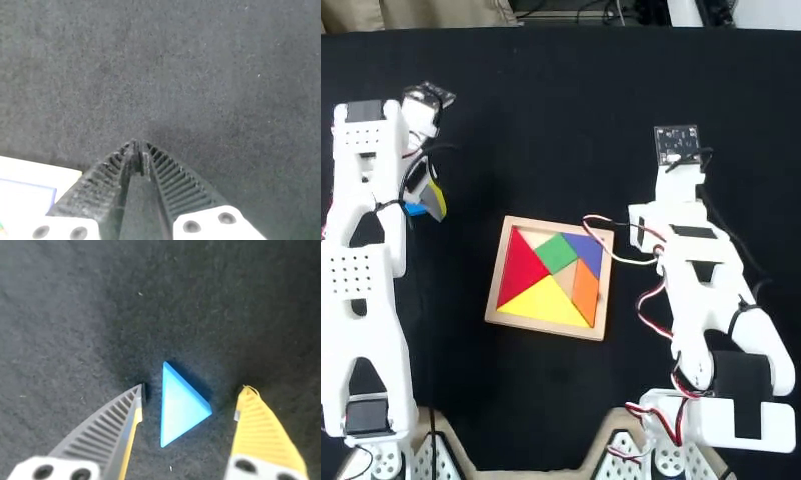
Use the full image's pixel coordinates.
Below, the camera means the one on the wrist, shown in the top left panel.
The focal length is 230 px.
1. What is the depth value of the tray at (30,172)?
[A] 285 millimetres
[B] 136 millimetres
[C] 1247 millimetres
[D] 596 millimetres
B
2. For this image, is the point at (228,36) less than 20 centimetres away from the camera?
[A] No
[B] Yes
B
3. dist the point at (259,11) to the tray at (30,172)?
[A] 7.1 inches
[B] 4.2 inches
A
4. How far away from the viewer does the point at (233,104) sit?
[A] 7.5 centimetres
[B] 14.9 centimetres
B
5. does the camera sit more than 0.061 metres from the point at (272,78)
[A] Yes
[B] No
A
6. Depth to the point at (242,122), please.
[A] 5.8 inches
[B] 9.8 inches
A
